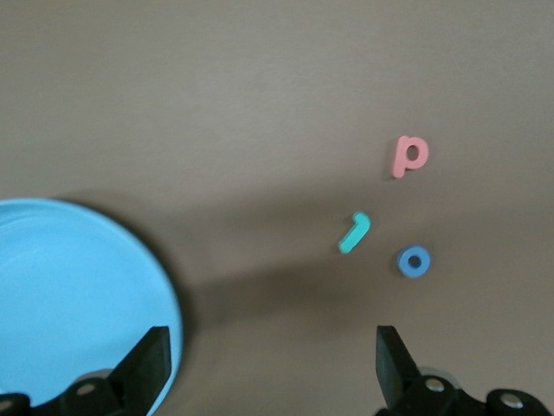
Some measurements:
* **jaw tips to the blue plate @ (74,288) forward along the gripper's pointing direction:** 105mm
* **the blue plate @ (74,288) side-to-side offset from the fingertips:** 160mm left
